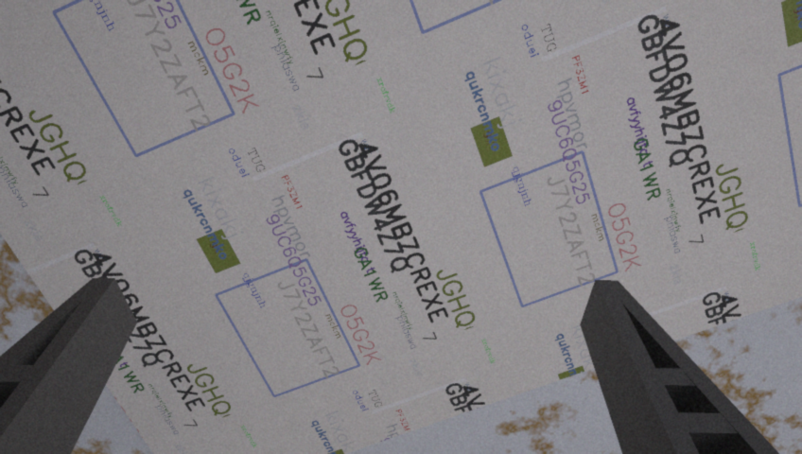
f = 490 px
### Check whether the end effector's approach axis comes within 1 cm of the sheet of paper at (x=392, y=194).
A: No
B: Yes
A: No

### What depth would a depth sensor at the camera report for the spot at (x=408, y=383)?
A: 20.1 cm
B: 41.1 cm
A: 20.1 cm

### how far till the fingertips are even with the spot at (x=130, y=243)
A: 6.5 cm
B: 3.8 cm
A: 6.5 cm

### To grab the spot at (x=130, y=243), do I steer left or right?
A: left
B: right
A: left

